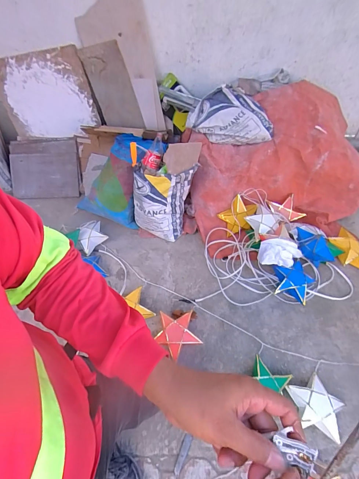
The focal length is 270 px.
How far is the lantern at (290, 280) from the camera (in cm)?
152.8
